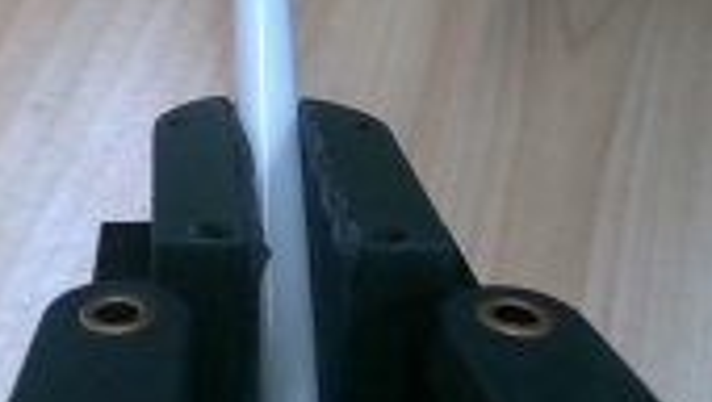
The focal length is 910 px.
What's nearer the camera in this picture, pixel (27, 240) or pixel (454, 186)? pixel (27, 240)
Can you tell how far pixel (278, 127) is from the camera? 11.5 centimetres
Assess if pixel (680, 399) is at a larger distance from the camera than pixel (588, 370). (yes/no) yes
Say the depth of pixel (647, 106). 21.3 centimetres
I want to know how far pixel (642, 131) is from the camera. 20.9 centimetres
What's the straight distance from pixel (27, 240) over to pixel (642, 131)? 13.2 centimetres
